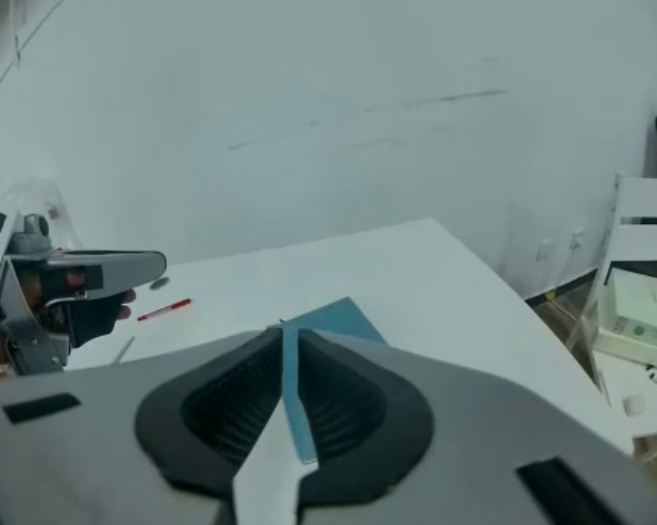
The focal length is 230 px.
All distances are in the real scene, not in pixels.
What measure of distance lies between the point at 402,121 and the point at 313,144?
0.299 meters

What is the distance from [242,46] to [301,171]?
1.542 feet

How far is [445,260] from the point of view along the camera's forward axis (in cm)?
45.9

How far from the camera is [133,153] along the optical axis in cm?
64.8

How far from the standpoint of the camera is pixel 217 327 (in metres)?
0.400

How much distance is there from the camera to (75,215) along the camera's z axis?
0.782 metres

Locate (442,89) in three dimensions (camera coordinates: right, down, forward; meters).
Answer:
(0.393, -0.530, 0.592)

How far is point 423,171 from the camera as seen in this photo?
0.734m

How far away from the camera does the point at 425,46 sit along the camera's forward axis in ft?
1.702

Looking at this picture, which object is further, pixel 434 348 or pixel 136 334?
pixel 136 334

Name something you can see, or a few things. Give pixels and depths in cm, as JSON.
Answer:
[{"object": "notebook", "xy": [341, 316], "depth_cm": 38.7}]

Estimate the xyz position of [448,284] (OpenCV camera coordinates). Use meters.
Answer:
(0.210, 0.043, 0.401)

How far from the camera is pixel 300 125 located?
2.121ft

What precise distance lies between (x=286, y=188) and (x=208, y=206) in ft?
1.042

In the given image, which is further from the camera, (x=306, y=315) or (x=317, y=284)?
(x=317, y=284)

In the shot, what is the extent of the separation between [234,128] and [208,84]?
184mm

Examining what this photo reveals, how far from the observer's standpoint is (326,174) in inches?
28.88

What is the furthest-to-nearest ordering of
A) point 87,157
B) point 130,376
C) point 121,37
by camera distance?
point 87,157, point 121,37, point 130,376
